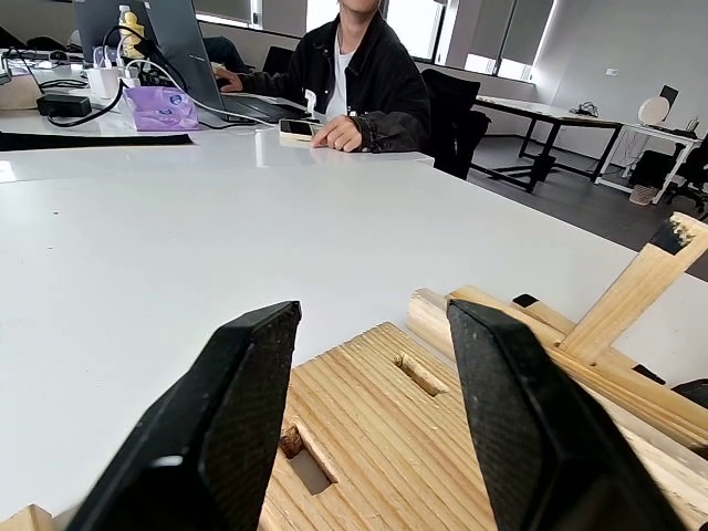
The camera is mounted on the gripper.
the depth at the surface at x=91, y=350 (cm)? 22.7 centimetres.
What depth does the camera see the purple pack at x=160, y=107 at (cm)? 69.3 centimetres.
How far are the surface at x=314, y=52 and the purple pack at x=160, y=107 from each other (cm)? 55.3 centimetres.
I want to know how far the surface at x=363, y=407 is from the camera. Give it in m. 0.185 metres.
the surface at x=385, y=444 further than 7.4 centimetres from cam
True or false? True.
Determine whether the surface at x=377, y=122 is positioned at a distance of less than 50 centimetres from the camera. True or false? False.
